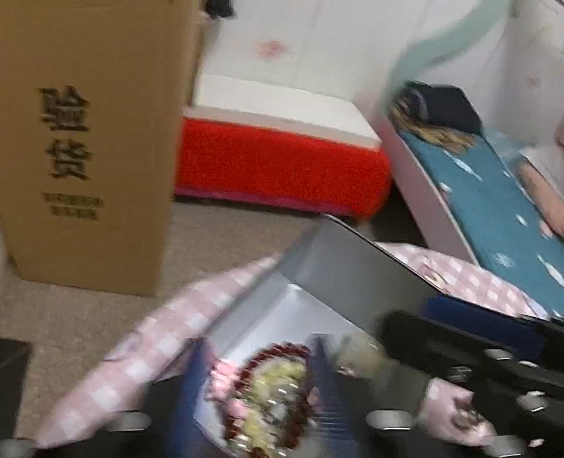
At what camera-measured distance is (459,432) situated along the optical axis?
0.210 metres

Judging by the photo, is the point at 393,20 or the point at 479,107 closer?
the point at 393,20

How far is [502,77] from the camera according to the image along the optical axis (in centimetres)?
144.5

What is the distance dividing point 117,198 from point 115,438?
81.1 centimetres

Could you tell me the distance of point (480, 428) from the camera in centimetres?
21.4

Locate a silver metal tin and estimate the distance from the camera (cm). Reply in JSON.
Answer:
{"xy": [360, 275], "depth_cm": 23.0}

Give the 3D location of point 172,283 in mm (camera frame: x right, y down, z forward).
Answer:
(-326, 159, 1088)

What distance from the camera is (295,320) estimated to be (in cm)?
24.3

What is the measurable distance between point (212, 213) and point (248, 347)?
1148 millimetres

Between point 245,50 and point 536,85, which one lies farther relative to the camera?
point 536,85

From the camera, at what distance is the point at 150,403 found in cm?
8.4

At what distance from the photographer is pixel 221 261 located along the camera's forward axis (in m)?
1.199

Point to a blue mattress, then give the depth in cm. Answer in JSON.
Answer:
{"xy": [506, 220], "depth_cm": 110.6}

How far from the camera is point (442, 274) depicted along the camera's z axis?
1.062 ft

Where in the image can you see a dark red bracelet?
[262,361]

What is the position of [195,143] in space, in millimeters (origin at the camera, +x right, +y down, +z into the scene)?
(-263, -267, 1123)

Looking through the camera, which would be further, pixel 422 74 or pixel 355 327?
pixel 422 74

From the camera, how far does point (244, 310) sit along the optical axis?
0.181 m

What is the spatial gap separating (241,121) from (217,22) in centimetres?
41.8

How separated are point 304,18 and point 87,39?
924 mm
